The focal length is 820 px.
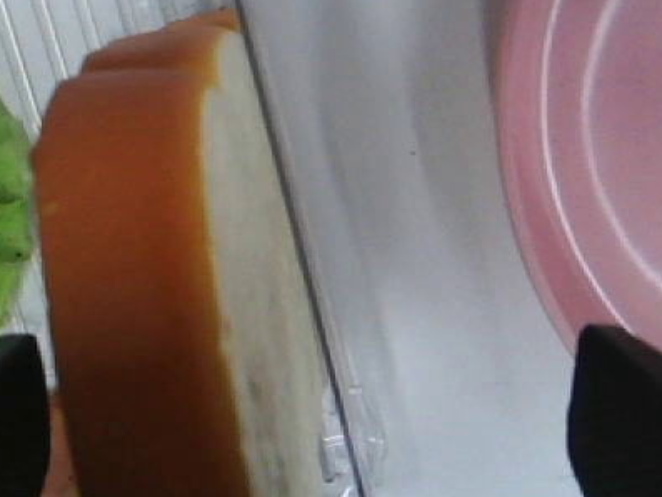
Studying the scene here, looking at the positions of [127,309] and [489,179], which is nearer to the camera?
[127,309]

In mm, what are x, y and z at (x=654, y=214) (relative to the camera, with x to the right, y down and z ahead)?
(83, -9, 216)

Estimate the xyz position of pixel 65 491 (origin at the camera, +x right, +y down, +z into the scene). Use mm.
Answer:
(-77, 70, 244)

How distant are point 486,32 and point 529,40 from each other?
0.067 feet

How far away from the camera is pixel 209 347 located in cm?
9.2

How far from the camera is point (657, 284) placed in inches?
8.70

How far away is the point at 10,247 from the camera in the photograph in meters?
0.227

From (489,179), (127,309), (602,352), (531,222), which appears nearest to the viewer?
(127,309)

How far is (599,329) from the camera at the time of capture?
119 millimetres

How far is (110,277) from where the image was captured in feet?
0.295

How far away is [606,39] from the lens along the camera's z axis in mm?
204

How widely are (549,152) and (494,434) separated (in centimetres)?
8.5

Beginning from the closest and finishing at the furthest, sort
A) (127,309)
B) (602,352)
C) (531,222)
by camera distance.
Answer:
(127,309)
(602,352)
(531,222)

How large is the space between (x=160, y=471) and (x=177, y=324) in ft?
0.054

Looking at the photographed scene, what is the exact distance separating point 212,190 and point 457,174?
134 millimetres

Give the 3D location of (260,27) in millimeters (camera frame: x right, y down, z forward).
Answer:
(-18, -58, 212)

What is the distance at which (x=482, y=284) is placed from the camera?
0.755 feet

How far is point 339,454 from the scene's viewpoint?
24.5 centimetres

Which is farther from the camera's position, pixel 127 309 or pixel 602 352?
pixel 602 352

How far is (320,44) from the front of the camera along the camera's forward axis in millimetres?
214

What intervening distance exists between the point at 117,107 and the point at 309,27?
126 millimetres

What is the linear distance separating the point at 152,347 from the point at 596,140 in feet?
0.503
